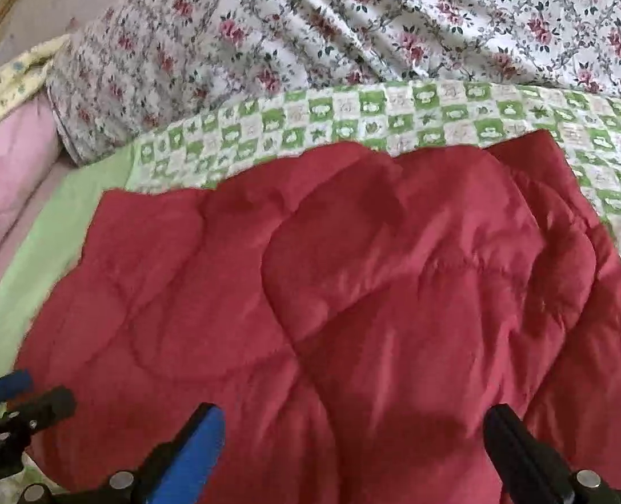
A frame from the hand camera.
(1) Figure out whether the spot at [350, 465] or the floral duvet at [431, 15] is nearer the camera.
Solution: the spot at [350, 465]
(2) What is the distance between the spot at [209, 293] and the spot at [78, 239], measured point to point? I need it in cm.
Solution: 55.2 cm
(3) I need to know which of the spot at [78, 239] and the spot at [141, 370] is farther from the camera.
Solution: the spot at [78, 239]
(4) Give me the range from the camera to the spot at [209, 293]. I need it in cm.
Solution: 19.7 cm
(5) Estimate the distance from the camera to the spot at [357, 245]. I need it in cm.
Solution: 18.3 cm
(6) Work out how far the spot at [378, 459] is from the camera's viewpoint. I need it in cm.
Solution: 10.8 cm
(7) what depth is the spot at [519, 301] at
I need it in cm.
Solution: 14.5 cm
